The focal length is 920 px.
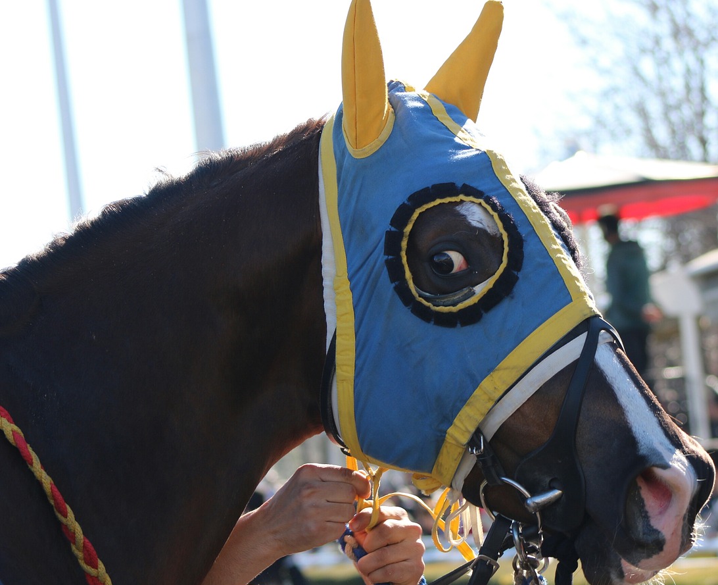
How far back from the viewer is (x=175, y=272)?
1926mm

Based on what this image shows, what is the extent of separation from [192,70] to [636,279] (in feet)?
11.8

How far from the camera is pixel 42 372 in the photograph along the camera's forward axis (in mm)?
1783

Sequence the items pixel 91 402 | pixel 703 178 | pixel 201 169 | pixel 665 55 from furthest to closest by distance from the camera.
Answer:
pixel 665 55
pixel 703 178
pixel 201 169
pixel 91 402

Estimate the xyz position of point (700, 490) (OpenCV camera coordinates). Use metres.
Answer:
(0.66, 0.38, 1.80)

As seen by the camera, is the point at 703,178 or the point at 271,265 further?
the point at 703,178

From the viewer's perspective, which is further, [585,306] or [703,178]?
[703,178]

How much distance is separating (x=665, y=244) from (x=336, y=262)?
2028 cm

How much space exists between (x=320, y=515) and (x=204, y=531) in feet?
0.95

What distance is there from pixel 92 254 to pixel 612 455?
113cm

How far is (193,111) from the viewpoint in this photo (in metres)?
5.95

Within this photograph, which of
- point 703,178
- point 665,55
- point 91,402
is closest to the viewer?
point 91,402

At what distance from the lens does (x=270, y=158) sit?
2.09 metres

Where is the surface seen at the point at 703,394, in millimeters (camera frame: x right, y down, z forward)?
(4100, 1212, 11046)

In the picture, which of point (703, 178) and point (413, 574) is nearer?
point (413, 574)

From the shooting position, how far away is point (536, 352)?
5.92ft

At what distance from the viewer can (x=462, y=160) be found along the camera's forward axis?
1946mm

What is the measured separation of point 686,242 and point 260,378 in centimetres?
2010

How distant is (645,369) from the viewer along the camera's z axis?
7207 millimetres

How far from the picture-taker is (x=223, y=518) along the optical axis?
1.90 meters

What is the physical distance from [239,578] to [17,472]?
0.63 m

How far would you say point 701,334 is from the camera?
2083 centimetres

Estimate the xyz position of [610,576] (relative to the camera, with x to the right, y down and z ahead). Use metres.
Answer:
(0.49, 0.55, 1.80)
